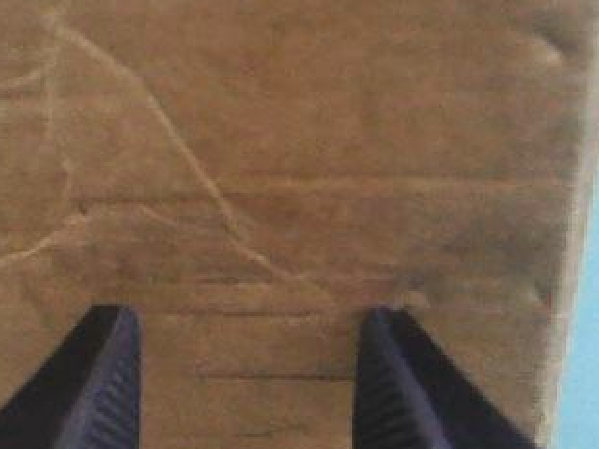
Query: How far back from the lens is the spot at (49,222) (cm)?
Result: 11.5 cm.
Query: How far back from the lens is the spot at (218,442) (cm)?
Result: 14.3 cm.
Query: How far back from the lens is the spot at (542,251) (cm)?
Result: 11.4 cm.
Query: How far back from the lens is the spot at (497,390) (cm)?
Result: 13.1 cm.
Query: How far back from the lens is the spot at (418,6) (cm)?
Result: 9.1 cm.
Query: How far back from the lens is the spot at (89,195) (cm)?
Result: 11.1 cm.
